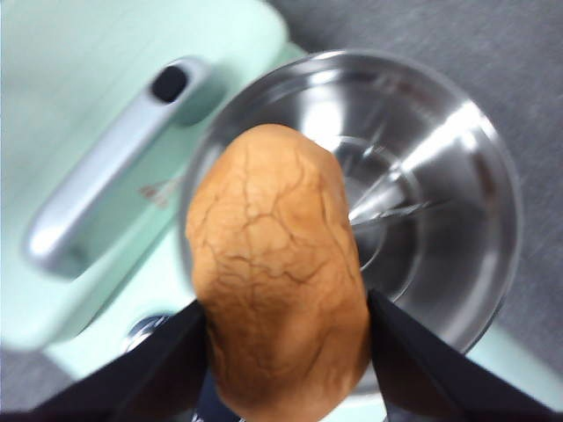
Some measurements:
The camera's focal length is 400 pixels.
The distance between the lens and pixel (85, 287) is 231 millimetres.
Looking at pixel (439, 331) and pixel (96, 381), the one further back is pixel (439, 331).
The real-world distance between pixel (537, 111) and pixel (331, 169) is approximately 302 millimetres.
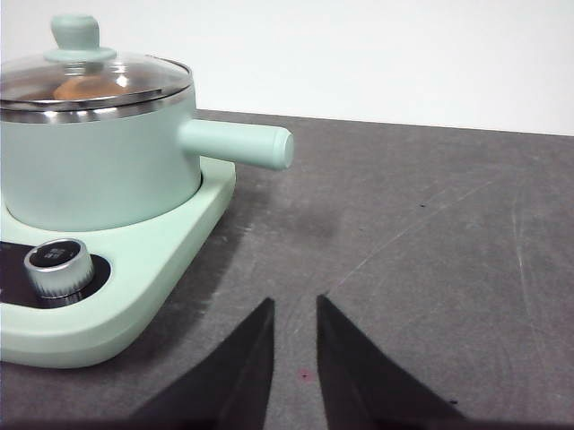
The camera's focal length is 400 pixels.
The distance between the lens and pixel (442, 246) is 383 millimetres.
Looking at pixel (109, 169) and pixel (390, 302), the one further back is pixel (390, 302).
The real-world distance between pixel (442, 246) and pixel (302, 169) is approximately 212 millimetres.
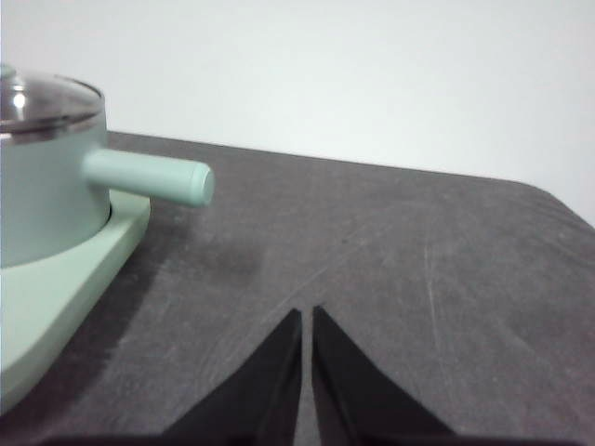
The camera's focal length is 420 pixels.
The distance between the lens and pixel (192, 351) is 300 millimetres.
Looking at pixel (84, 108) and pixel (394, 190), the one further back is pixel (394, 190).
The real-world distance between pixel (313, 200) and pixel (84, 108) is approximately 328 millimetres.
